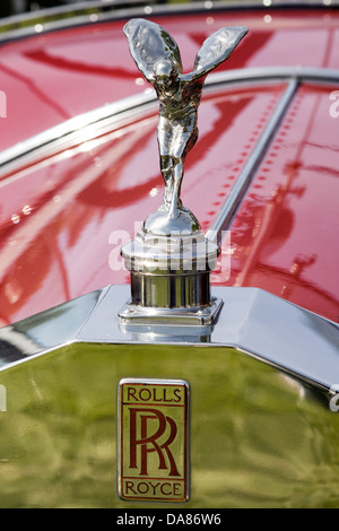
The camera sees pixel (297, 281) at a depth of 96.0 cm.
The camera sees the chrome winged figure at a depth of 85.0 cm.
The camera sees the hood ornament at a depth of 86.1 cm.
